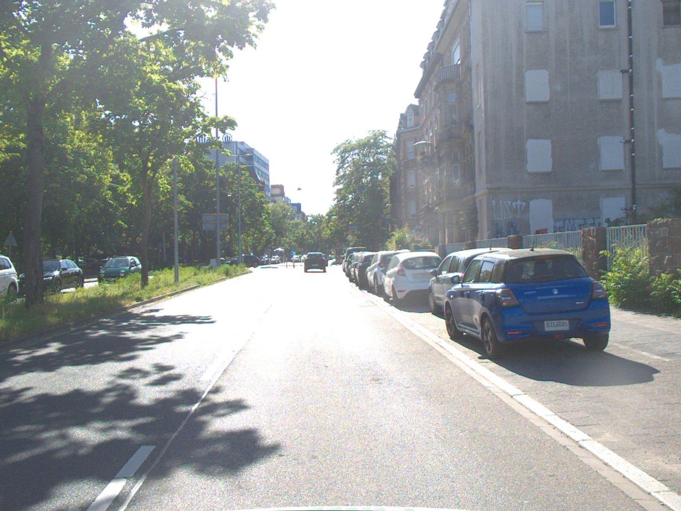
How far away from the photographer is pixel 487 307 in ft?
33.7

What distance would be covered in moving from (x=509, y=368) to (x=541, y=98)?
104ft

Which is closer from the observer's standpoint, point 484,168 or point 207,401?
point 207,401

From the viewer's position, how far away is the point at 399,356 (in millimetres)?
10119

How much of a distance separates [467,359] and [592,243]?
9352 millimetres

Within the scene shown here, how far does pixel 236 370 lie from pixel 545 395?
3.88 metres

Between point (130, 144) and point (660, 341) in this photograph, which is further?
point (130, 144)

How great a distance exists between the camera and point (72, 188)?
163 ft

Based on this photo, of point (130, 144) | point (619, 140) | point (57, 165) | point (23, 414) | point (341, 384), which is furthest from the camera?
point (57, 165)

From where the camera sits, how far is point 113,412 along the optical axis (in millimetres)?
6474

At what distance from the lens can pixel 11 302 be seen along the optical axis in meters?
14.5

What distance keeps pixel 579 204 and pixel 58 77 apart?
30.3 m

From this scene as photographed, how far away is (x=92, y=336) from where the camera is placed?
39.8 feet

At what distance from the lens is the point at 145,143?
23.8 meters

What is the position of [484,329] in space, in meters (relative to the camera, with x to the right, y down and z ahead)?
(2.20, 1.08, 10.56)

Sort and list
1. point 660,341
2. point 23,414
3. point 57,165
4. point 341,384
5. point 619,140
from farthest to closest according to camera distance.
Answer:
point 57,165
point 619,140
point 660,341
point 341,384
point 23,414

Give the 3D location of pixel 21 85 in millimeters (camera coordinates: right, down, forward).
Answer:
(-6668, -3380, 14163)

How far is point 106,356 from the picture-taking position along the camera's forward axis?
990cm

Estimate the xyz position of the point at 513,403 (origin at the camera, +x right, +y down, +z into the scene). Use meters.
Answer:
(1.77, 1.44, 7.10)

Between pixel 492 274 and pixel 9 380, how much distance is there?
6.76 meters

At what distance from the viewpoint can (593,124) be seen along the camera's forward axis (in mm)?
37811

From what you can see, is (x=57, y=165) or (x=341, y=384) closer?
(x=341, y=384)

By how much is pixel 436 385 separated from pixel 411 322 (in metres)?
6.97
